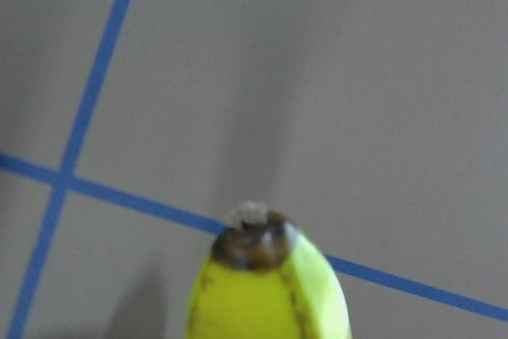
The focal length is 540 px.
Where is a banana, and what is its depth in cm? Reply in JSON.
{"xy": [268, 338], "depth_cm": 10.4}
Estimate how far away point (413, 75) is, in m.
0.415
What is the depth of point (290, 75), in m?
0.393
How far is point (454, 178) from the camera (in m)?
0.426
